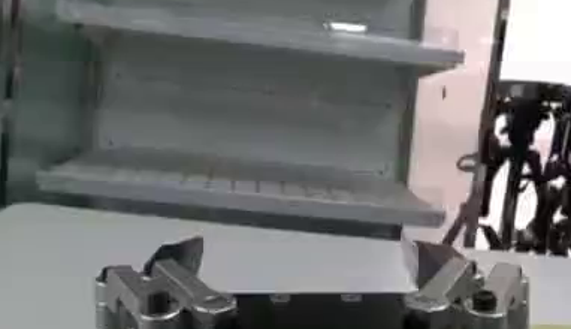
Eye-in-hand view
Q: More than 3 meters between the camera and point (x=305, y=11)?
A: No
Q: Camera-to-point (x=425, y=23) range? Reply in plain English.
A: It's 1.45 meters away.
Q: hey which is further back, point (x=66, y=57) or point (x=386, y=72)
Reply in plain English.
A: The farther one is point (x=386, y=72).
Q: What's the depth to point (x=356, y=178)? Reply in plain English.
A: Point (x=356, y=178) sits about 1.38 meters away.
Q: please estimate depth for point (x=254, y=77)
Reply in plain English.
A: Somewhere near 1.40 meters.
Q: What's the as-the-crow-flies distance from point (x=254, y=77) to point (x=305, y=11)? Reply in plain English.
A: They're about 0.25 meters apart.
